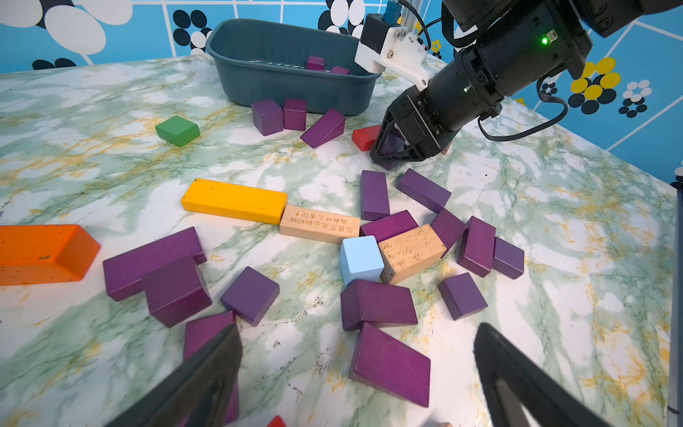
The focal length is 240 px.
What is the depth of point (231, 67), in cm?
30.4
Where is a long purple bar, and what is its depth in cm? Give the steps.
Position in the image: (475, 258)
Opposite edges: (462, 242), (493, 250)
Size in pixels = √((493 − 462)² + (250 − 242)²) = 32 px
Real size ≈ 3.4 cm
Depth = focal length × real size / size in pixels = 240 × 3.4 / 32 = 25.5 cm
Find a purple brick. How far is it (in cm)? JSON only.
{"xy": [129, 265], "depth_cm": 17.6}
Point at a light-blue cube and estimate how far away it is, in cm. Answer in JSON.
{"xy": [361, 261], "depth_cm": 19.6}
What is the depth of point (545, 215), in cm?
32.0
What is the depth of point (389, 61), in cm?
25.0
